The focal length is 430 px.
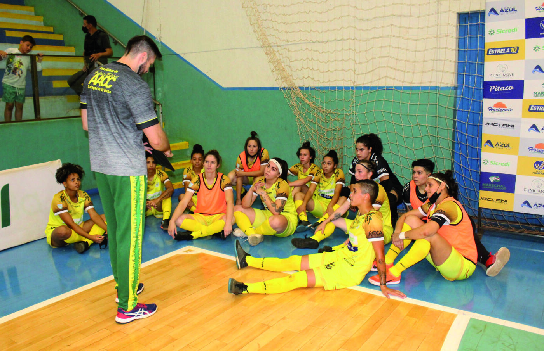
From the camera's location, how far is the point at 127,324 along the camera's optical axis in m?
2.93

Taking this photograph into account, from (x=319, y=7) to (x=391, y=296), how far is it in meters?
4.14

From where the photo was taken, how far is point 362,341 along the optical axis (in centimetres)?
266

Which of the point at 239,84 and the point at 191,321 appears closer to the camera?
the point at 191,321

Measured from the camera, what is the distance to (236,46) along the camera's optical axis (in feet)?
22.2

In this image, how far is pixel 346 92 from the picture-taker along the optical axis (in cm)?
574

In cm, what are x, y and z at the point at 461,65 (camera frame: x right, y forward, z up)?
(216, 484, 125)

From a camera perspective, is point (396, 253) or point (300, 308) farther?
point (396, 253)

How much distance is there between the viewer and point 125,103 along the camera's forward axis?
2631mm

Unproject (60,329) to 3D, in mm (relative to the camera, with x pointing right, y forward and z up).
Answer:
(-1442, 2896, -1050)

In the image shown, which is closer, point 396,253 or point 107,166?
point 107,166

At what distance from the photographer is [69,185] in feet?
14.4

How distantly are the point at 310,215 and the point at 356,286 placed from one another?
7.45ft

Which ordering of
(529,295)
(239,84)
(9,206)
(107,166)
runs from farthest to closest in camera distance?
1. (239,84)
2. (9,206)
3. (529,295)
4. (107,166)

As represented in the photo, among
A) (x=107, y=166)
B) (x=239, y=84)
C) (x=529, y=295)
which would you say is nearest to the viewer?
(x=107, y=166)

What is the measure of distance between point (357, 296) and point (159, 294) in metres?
1.55

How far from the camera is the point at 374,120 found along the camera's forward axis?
5.54 metres

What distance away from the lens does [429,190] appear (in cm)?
367

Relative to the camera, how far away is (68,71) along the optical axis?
661 centimetres

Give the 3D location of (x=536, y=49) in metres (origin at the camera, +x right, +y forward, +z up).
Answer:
(2.48, 4.00, 1.19)

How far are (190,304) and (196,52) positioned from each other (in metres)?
5.17

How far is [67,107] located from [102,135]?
4.54m

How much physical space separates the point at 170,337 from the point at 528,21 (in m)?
4.15
